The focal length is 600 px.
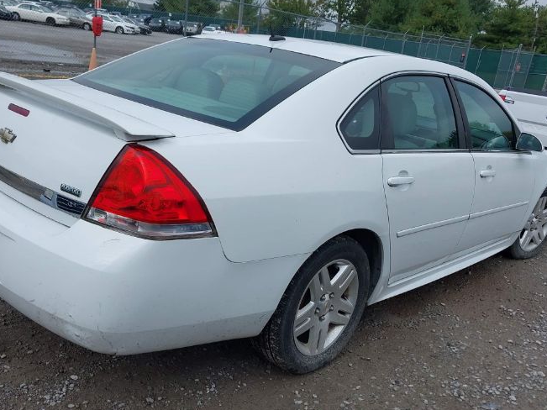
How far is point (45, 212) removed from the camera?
2.31 meters

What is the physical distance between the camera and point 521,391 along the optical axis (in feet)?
10.2

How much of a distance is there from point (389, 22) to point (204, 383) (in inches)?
2071

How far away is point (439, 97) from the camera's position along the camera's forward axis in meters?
3.65

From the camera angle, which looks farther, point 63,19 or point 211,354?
point 63,19

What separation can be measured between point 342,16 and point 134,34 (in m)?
29.3

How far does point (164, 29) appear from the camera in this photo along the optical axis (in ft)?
78.1

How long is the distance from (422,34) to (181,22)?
12136 mm

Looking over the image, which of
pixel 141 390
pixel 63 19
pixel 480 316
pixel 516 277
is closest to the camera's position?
pixel 141 390

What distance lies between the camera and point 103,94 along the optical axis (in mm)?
2941

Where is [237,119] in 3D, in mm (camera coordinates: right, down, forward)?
(-157, -368, 2593)

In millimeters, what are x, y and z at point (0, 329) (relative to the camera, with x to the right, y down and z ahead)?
(-1365, 624, 2966)

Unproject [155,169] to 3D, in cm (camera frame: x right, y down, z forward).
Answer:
(-42, -13, 215)

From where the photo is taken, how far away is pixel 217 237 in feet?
7.35

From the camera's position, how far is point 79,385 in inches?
104

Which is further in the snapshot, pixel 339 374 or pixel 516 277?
pixel 516 277

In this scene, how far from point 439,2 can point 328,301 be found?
4882 centimetres

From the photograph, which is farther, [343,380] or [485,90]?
[485,90]

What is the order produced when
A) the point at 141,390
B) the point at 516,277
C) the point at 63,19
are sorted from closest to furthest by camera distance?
the point at 141,390 < the point at 516,277 < the point at 63,19

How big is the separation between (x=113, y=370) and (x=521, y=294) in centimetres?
305

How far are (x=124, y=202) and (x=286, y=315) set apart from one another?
0.93 metres

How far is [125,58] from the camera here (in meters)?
3.63

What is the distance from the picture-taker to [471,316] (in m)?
3.94
